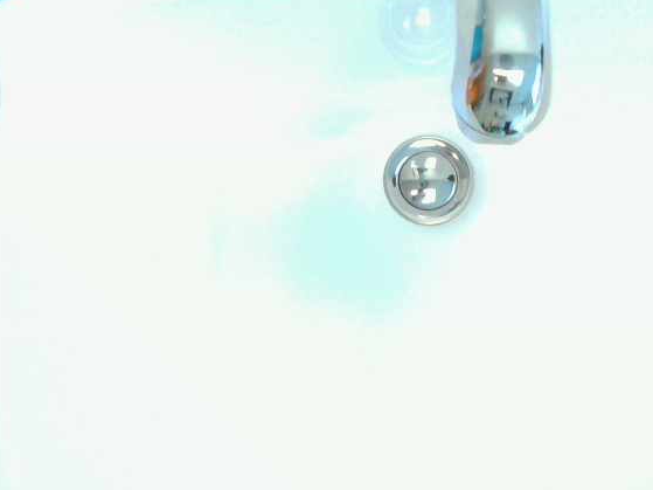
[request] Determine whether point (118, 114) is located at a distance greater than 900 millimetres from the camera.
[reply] no
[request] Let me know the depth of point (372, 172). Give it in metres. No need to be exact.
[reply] 0.46 metres
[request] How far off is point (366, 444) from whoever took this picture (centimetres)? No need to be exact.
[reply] 45 centimetres
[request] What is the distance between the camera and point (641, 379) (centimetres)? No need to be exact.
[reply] 45 centimetres
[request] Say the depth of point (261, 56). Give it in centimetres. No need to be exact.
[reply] 47 centimetres
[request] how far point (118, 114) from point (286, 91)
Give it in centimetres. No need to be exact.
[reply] 11 centimetres
